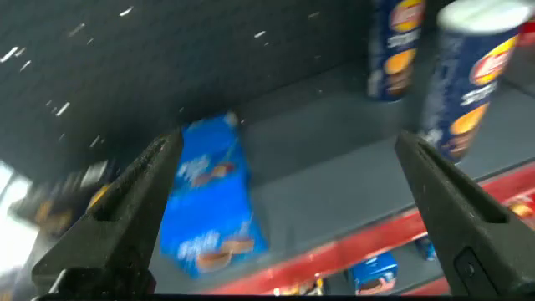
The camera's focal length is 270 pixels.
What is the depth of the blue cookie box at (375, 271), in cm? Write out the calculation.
Physical span ≈ 9.8 cm
Edges: (352, 280), (396, 264)
Apparent span = √((396 − 352)² + (280 − 264)²) = 47 px
Depth = focal length × physical span ÷ apparent span = 270 × 9.8 ÷ 47 = 56.3 cm
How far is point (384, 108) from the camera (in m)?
0.487
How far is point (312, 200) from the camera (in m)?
0.390
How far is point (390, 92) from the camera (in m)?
0.479
